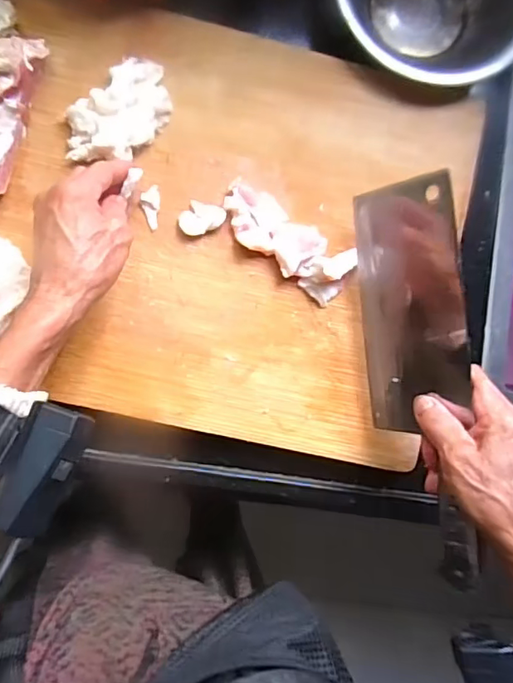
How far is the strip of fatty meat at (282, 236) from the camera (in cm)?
43.3
